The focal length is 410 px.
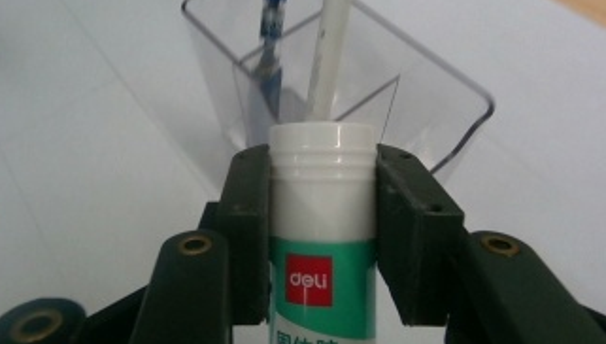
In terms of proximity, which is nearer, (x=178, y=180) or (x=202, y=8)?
(x=202, y=8)

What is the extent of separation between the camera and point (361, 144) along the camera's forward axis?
0.09 m

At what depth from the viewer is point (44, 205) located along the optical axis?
243 millimetres

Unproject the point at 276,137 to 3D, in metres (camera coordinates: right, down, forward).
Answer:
(-0.006, -0.008, 0.096)

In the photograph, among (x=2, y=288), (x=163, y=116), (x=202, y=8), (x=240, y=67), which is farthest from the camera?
(x=163, y=116)

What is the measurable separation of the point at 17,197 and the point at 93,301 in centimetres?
8.9

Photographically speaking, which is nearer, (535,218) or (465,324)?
(465,324)

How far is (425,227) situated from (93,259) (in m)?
0.21

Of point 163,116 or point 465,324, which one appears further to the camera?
point 163,116

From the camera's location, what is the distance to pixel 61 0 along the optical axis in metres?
0.33

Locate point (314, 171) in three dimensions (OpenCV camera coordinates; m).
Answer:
(0.002, 0.000, 0.090)

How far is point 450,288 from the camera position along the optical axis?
0.252ft

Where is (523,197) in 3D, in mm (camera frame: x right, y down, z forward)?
(127, 14, 243)

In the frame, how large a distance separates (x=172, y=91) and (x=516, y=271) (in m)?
0.26

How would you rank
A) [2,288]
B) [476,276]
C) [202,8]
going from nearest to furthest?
[476,276] < [202,8] < [2,288]

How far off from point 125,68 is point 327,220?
0.26 metres

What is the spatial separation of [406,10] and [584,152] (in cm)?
15.9

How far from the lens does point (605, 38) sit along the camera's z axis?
302mm

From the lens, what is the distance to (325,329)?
86 mm

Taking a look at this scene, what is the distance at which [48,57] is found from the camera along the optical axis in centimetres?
30.1

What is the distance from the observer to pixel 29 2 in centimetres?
33.1

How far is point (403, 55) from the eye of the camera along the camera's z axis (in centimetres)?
17.4

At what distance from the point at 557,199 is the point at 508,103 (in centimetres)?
7.1
